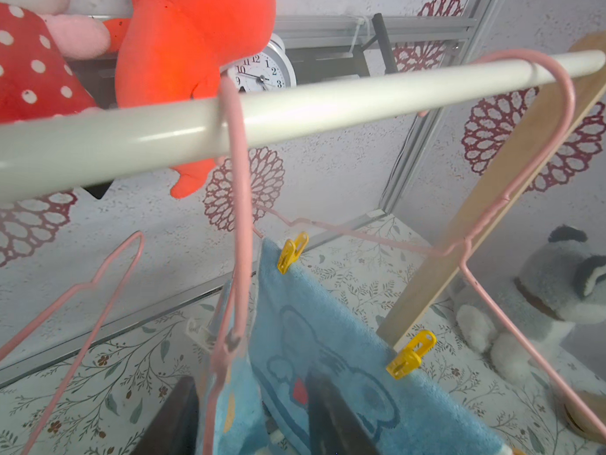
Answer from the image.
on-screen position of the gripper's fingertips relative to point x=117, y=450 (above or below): above
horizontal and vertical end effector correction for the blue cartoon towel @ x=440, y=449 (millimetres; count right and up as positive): (141, -164)
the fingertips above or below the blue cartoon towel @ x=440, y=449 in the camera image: above
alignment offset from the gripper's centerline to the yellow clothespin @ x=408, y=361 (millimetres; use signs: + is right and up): (115, -106)
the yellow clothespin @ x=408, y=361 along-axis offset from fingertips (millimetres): 96
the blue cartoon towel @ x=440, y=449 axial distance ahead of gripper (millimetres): 68
